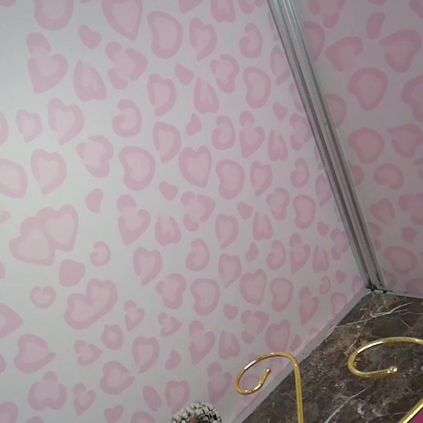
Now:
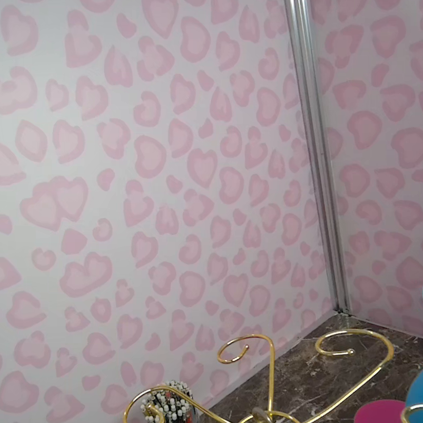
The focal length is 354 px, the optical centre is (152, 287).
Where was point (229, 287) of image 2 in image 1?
[246, 286]
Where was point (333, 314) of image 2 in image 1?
[366, 292]
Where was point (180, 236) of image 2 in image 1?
[184, 243]
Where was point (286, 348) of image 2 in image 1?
[320, 340]
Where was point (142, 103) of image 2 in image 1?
[120, 113]
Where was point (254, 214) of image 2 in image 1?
[261, 203]
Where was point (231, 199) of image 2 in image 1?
[233, 193]
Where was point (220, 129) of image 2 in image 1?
[209, 122]
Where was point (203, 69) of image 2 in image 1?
[179, 63]
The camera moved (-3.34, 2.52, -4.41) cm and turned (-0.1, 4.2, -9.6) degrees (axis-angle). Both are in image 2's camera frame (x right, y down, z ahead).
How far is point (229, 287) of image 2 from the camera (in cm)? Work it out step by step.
Match in image 1: (246, 286)
Lens distortion: small
Without the rotation = (246, 286) rotated by (0.1, -4.2, 9.6) degrees = (218, 299)
Shift in y = 299 - 287 = 12 px
Pixels from centre = 299 - 287 = 12 px
Depth = (focal length * move down - pixels from centre * move ahead) / shift = (354 * 2.52 - 12 * (-4.41)) / 12 = (892.08 - (-52.92)) / 12 = 945 / 12 = 78.8 cm
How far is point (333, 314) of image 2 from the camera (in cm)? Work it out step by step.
Match in image 1: (366, 292)
Lens distortion: small
Without the rotation = (366, 292) rotated by (0.1, -4.2, 9.6) degrees = (329, 323)
Shift in y = 323 - 314 = 9 px, too small to triangulate
Depth ≈ 92.8 cm
